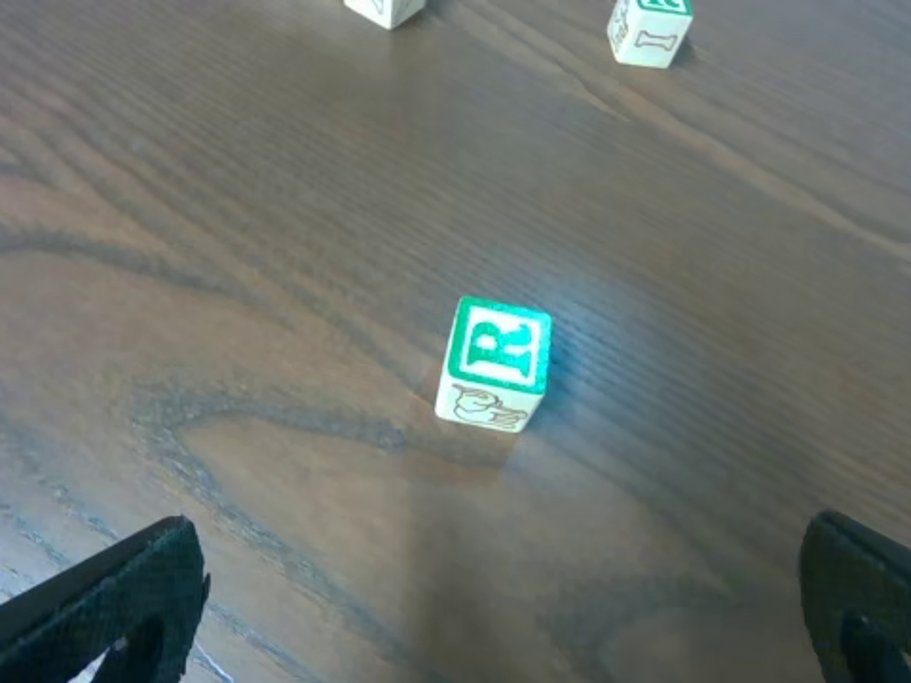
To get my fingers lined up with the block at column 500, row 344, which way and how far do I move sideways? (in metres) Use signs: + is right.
0.002
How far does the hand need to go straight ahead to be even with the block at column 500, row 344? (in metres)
0.097
